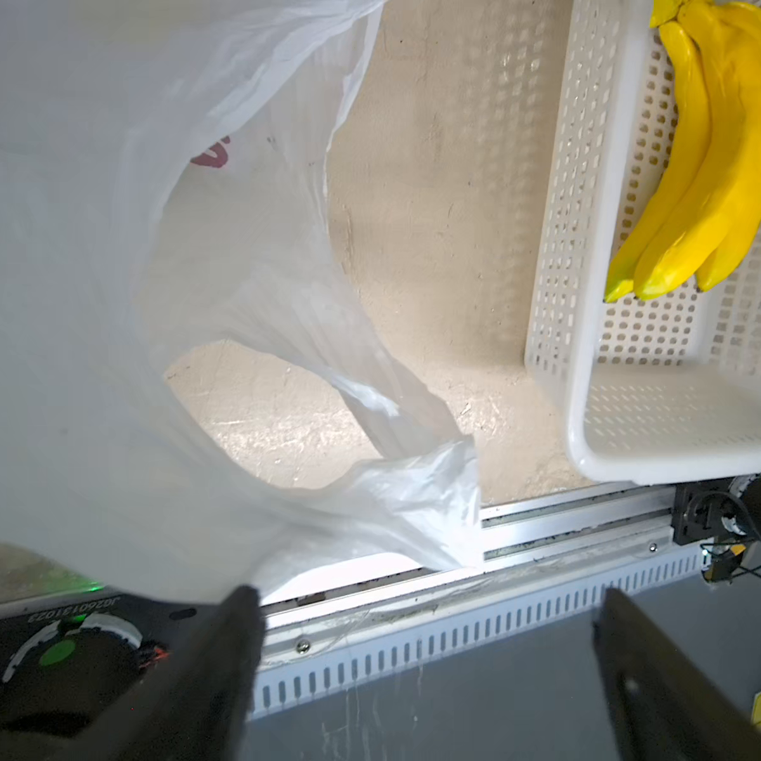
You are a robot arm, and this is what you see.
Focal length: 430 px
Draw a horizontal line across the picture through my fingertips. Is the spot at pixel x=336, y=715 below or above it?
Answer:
In the picture, the spot at pixel x=336, y=715 is below the fingertips.
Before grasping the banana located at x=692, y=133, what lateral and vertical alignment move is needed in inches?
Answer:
Slide 7.6 inches right and 3.6 inches up.
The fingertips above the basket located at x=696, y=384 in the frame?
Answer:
No.
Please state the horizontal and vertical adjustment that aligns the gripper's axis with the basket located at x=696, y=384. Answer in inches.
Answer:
The gripper should go 9.2 inches right and 3.7 inches down.
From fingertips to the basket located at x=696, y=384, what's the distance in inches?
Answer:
About 14.5 inches straight-line.
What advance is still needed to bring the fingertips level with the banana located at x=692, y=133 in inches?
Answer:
11.5 inches ahead.
